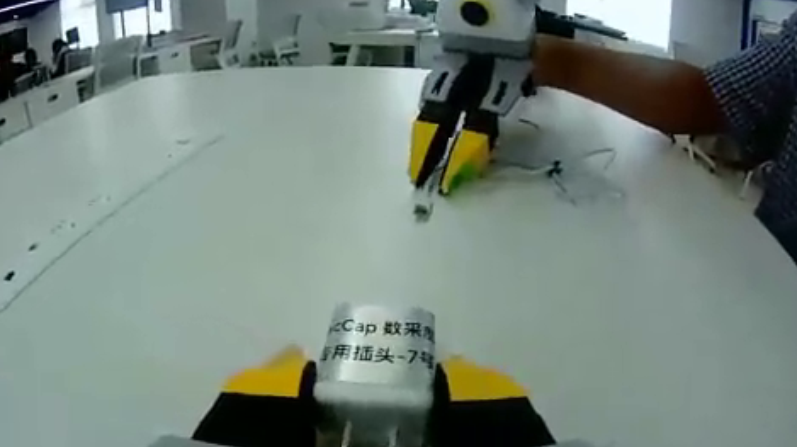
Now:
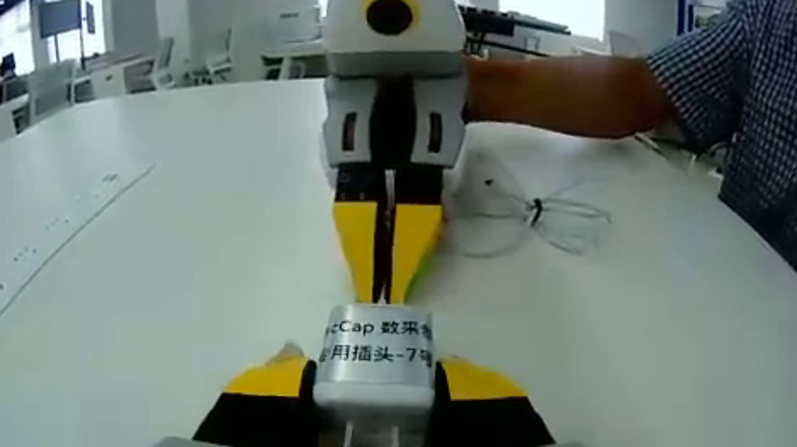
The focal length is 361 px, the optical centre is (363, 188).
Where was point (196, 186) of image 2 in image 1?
[260, 156]
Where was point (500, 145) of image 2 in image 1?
[549, 142]
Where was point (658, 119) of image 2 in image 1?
[703, 130]
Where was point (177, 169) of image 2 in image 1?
[243, 140]
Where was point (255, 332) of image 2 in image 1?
[302, 279]
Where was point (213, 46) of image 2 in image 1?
[281, 30]
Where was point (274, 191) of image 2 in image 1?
[333, 165]
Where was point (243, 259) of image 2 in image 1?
[299, 219]
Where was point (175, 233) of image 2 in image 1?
[239, 195]
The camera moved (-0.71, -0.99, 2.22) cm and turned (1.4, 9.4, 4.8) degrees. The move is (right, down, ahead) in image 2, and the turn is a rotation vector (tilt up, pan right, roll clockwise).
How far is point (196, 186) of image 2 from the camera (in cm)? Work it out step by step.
Match in image 1: (260, 156)
Lens distortion: too large to triangulate
Depth ≈ 27.7 cm
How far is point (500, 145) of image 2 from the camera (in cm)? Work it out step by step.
Match in image 1: (549, 142)
Lens distortion: too large to triangulate
Depth ≈ 34.8 cm
